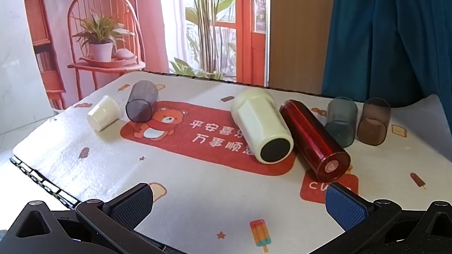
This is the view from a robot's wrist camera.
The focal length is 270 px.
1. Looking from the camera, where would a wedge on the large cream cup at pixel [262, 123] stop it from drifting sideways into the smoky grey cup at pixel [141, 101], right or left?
left
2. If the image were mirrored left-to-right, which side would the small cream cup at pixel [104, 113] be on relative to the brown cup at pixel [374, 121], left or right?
right
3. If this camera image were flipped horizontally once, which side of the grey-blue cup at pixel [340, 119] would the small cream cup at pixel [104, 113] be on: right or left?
right
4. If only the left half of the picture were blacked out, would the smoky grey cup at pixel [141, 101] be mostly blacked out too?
yes
